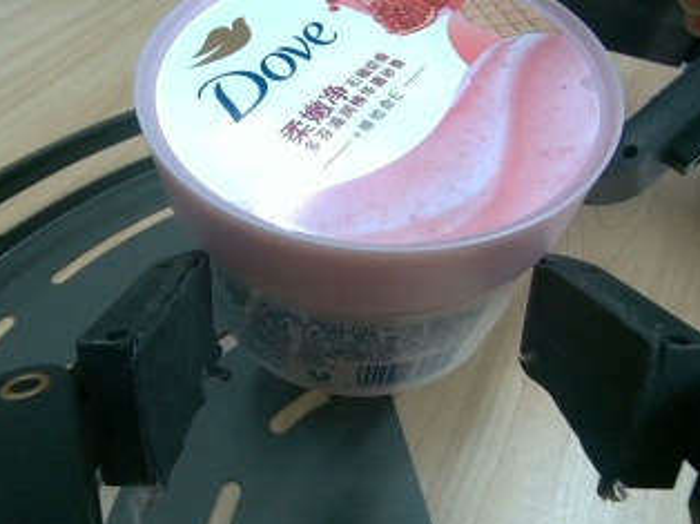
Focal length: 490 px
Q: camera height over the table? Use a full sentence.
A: The lens's height over the table is 179 mm.
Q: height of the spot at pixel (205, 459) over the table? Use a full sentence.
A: Relative to the table, the height of the spot at pixel (205, 459) is 0 mm.
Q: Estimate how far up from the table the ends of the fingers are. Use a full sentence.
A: The tool tip's height over the table is 83 mm.
